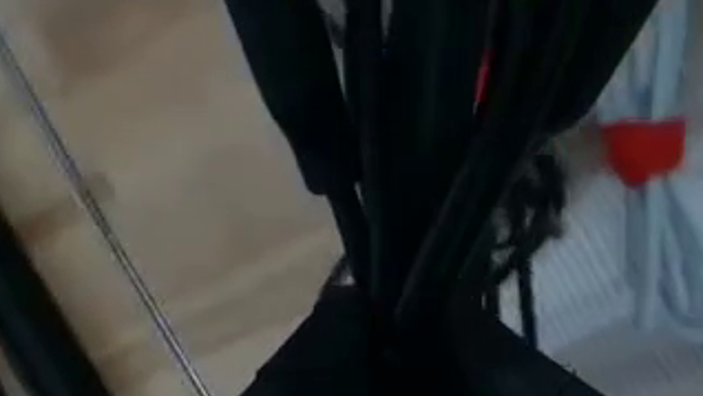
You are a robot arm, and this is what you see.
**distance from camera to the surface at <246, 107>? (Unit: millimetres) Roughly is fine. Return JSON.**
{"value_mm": 248}

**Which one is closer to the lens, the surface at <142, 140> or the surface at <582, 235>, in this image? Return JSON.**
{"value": "surface at <582, 235>"}

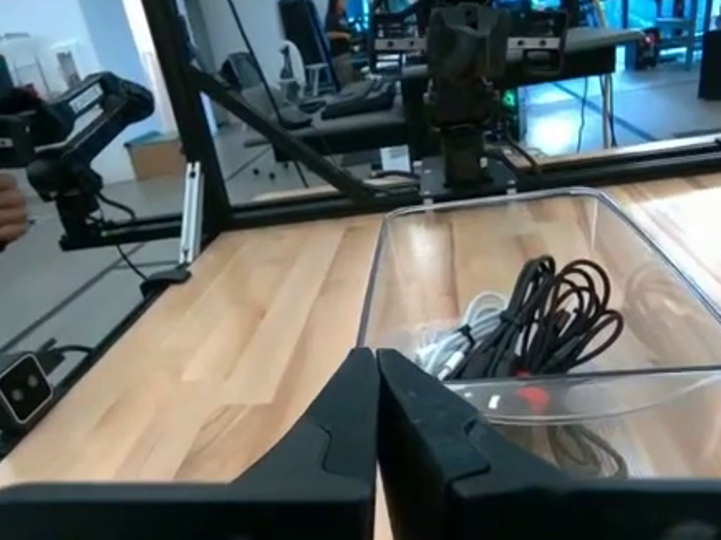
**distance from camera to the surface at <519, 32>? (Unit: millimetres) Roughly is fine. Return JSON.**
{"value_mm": 518}

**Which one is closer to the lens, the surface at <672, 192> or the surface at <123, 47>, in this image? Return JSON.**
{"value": "surface at <672, 192>"}

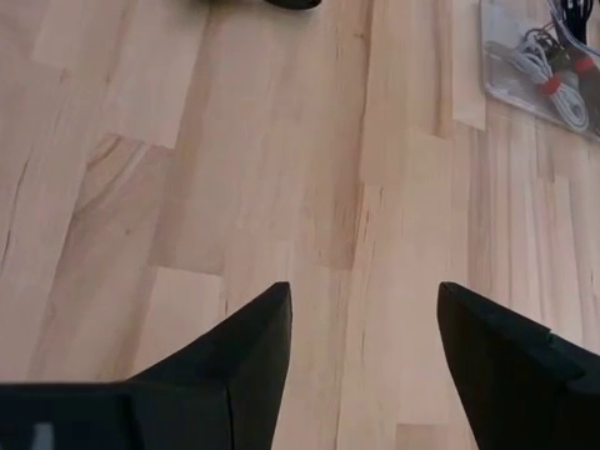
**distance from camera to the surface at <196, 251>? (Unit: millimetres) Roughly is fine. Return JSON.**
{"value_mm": 268}

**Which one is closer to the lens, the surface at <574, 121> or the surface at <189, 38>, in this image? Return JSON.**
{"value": "surface at <189, 38>"}

